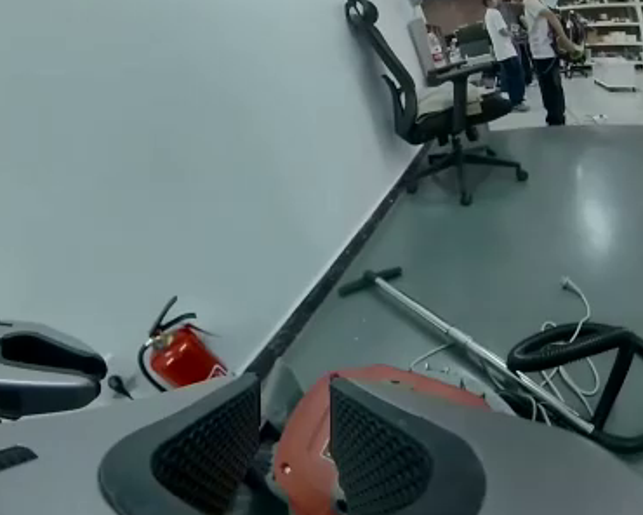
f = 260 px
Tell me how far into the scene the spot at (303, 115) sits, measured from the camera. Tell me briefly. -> I'd estimate 0.906 metres.
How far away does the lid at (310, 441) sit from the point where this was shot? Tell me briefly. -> Approximately 0.258 metres.
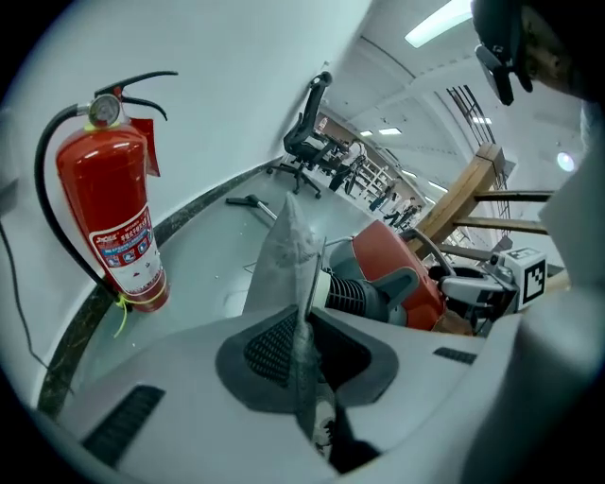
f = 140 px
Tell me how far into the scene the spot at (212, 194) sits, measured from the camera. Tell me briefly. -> I'd estimate 0.606 metres.
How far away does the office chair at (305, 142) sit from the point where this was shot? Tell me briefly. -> Approximately 1.141 metres.
